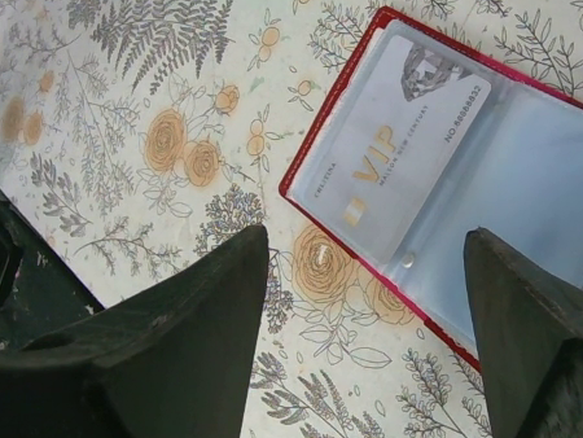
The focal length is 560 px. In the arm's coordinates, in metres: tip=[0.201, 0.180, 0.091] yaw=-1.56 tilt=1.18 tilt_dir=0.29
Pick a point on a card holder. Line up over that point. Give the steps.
Card holder: at (578, 178)
Going straight down, the gripper lands at: (492, 257)
Offset right in the image ≈ 0.038 m
Offset up in the image ≈ 0.025 m
Image right, in the arm's axes = (cos(yaw), sin(yaw)) = (cos(-1.56), sin(-1.56)) = (0.011, -1.000)
Image up, in the arm's axes = (-sin(yaw), cos(yaw)) = (1.000, 0.011)
Move = offset right * image right + offset up * image up = 0.038 * (0.011, -1.000) + 0.025 * (1.000, 0.011) = (0.025, -0.038) m
New position = tip + move = (0.201, 0.180) + (0.025, -0.038) = (0.226, 0.142) m
Length of the move = sqrt(0.025^2 + (-0.038)^2) = 0.045 m
Lined up already (within 0.02 m)? 0.045 >= 0.02, so no
